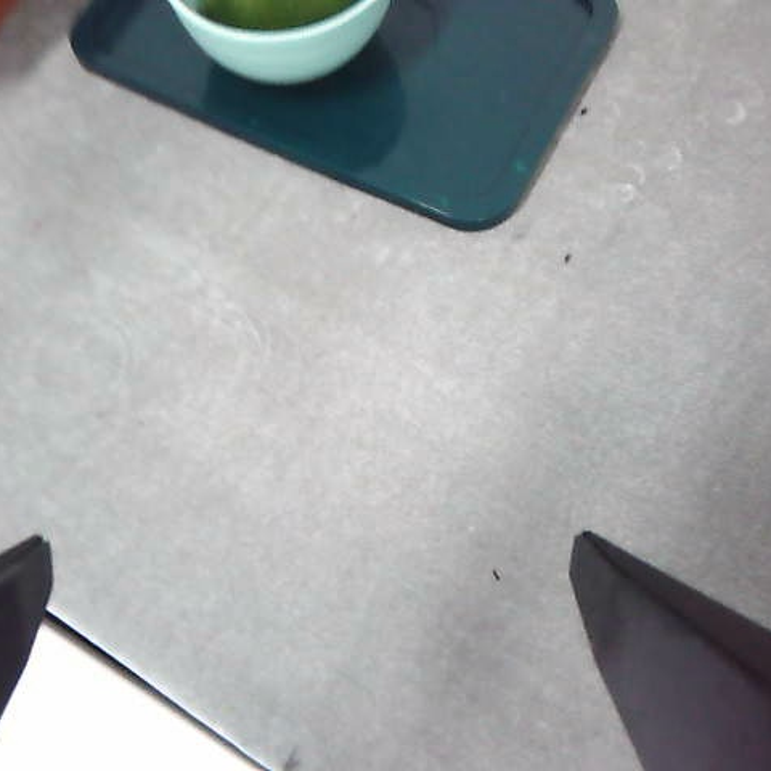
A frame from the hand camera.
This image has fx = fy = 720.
Looking down the gripper's axis, the fingertips are behind the bowl at pixel (x=280, y=45) by 25.7 centimeters.
In this image, the bowl at pixel (x=280, y=45) sits on the gripper's left.
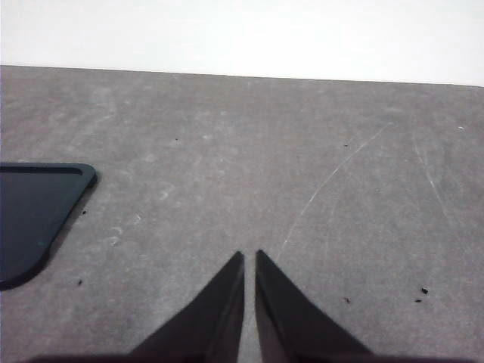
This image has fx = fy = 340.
Looking down the gripper's axis, the fingertips are behind the black tray at pixel (x=30, y=219) by 16.5 centimeters.
In this image, the black tray at pixel (x=30, y=219) sits on the gripper's left.
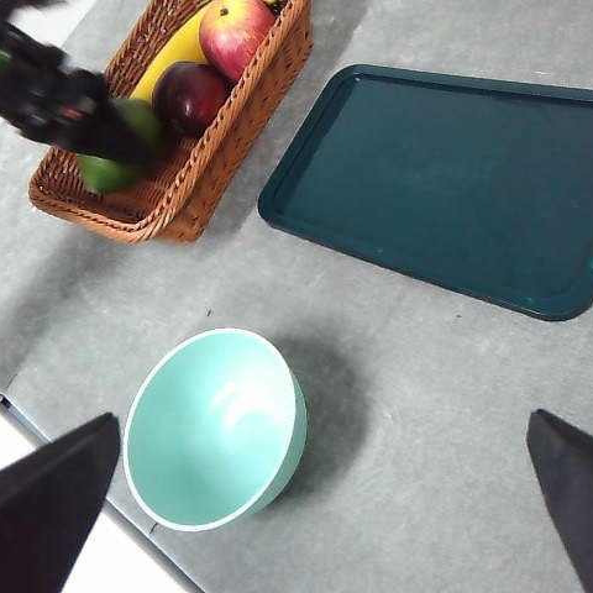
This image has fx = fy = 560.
Looking down the gripper's axis, the fingertips are behind the dark tray at pixel (x=473, y=185) by 28.4 centimeters.
In this image, the dark tray at pixel (x=473, y=185) sits on the gripper's right.
